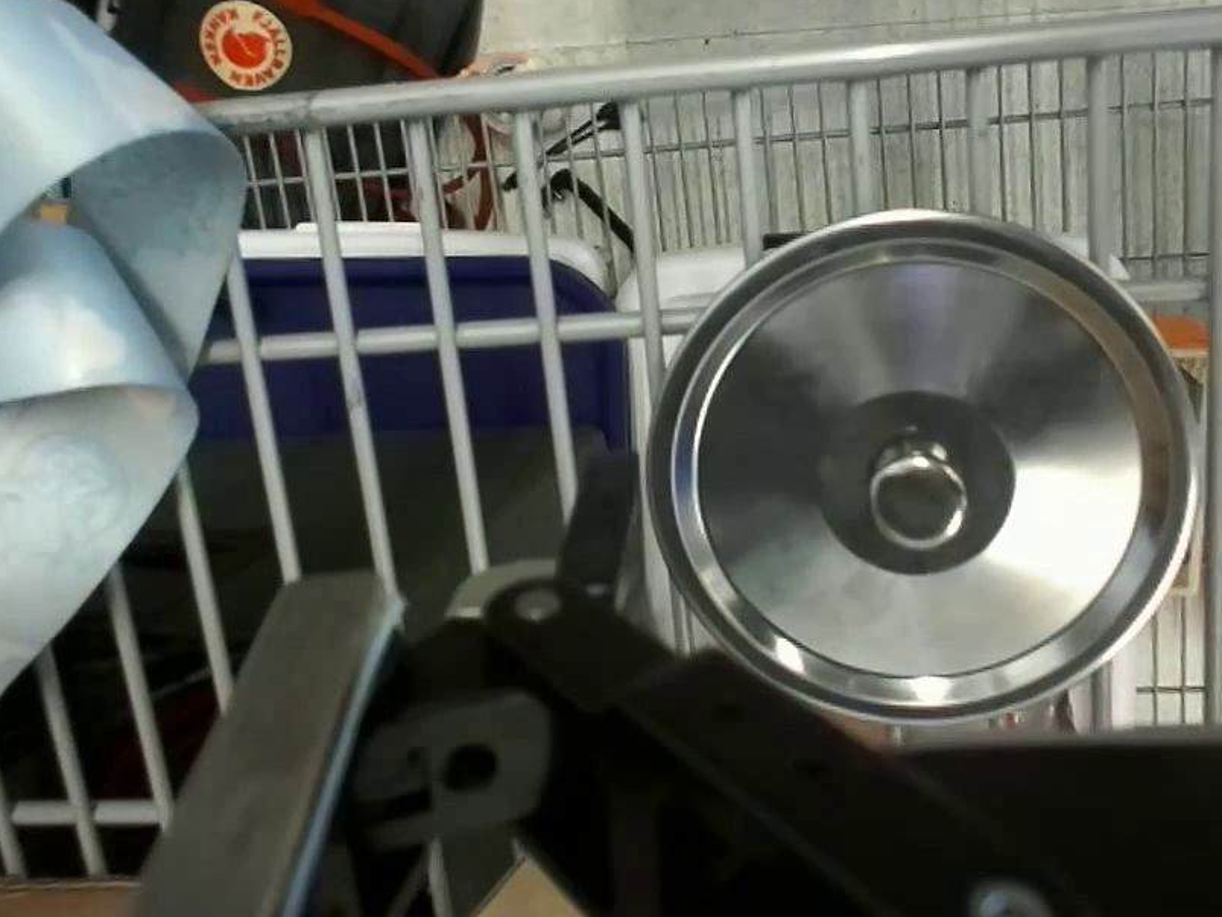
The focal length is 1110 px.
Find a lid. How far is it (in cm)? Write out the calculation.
Position in the image: (920, 450)
Opposite edges: (660, 401), (1187, 533)
Apparent span = sqrt((1187 - 660)^2 + (533 - 401)^2) = 543 px
True span: about 9.4 cm
Depth = focal length * true span / apparent span = 1110 * 9.4 / 543 = 19.2 cm
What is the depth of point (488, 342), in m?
0.212
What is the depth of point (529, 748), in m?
0.115
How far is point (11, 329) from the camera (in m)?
0.190
